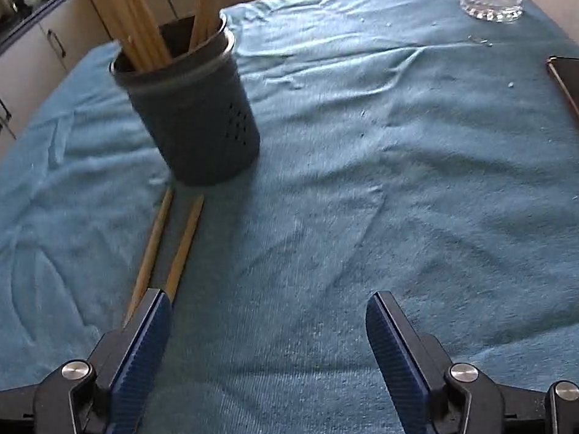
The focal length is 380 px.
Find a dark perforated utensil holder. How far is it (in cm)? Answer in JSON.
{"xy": [193, 106], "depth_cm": 22.2}
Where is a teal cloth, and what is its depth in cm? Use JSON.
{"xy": [426, 165], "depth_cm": 23.1}
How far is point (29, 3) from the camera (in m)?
1.372
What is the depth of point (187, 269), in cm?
22.7
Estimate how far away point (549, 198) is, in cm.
18.6
